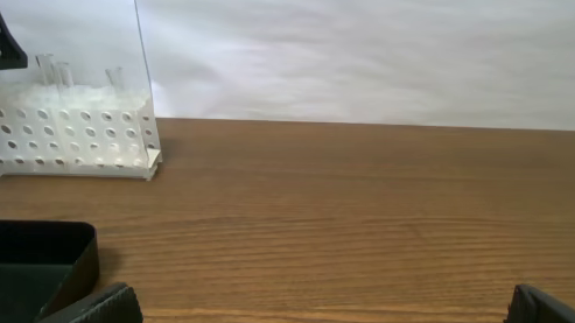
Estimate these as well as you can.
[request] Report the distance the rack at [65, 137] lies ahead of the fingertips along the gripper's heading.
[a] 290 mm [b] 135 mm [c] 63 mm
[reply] [a] 290 mm
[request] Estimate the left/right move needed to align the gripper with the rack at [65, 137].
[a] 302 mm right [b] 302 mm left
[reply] [b] 302 mm left
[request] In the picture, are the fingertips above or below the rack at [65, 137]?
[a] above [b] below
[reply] [b] below
